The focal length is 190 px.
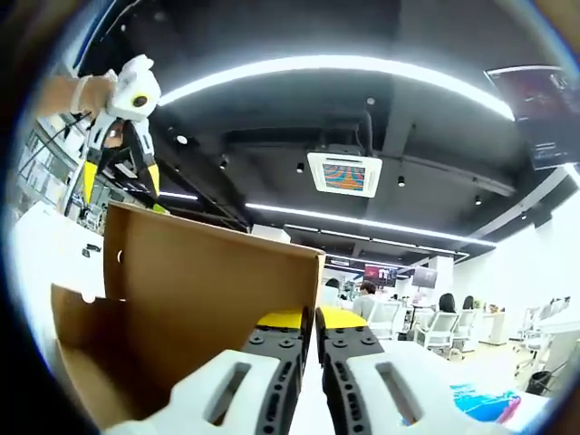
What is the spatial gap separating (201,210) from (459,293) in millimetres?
7718

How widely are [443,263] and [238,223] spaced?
20.334 ft

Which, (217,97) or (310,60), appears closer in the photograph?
(310,60)

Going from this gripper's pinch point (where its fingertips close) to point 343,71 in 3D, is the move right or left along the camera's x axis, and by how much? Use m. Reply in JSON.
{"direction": "right", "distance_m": 0.376}

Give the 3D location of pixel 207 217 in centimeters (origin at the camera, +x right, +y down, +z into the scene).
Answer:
(-286.1, -12.0, 518.0)

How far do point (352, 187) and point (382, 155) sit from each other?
26.73 inches

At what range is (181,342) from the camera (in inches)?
5.34

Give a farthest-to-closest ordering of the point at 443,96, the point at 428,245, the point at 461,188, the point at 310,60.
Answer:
the point at 428,245
the point at 461,188
the point at 443,96
the point at 310,60

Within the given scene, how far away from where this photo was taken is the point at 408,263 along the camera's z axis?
5393 mm

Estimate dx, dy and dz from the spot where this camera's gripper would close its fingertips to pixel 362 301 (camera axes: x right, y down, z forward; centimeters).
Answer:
(74.7, 99.9, 215.2)

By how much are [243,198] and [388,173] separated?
320.9 centimetres

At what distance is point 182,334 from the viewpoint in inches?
5.36

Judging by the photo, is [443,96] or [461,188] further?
[461,188]

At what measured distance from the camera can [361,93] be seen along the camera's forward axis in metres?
1.66

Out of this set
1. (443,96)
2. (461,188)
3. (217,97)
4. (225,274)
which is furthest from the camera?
(461,188)

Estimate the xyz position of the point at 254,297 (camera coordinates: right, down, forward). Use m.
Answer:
(-0.036, 0.055, 0.127)

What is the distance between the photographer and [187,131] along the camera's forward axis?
8.300 ft

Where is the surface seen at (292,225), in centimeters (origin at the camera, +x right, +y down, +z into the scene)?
(-32.8, 11.3, 523.5)

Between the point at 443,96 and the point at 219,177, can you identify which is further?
the point at 219,177

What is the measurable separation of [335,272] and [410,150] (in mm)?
4065

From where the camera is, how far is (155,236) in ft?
0.48

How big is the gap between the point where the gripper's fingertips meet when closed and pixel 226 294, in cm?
7.2

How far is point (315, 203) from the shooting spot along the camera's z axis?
3.90m

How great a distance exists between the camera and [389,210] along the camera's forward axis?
3.56 metres

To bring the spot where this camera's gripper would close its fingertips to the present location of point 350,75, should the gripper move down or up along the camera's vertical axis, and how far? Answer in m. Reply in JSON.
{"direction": "up", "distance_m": 1.529}

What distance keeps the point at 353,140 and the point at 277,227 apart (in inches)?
151.54

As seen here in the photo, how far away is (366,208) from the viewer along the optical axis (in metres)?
3.68
